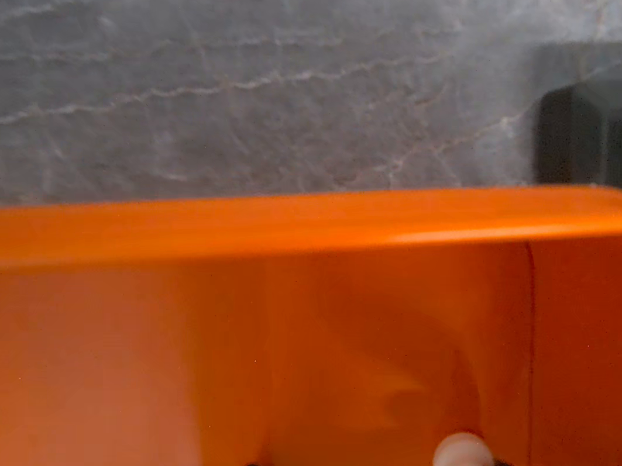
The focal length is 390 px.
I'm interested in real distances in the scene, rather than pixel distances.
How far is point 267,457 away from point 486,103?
9.7cm

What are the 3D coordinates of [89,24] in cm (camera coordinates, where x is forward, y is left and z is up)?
(9.2, 4.4, 3.9)

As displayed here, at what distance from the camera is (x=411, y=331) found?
0.092m

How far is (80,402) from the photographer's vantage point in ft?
0.319

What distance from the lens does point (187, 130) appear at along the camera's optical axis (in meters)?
0.094

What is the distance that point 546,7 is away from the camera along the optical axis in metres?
0.087

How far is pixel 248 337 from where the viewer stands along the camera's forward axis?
3.71 inches

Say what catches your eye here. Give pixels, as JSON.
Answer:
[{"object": "orange tray", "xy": [247, 230]}]

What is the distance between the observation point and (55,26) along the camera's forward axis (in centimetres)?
9.3

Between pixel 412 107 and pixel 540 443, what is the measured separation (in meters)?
0.084

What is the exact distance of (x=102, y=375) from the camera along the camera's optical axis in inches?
3.79

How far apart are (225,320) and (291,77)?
53 mm

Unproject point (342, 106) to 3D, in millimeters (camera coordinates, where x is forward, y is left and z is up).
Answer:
(92, -8, 27)

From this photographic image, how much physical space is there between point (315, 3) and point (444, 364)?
84 millimetres

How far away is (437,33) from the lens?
8.9cm
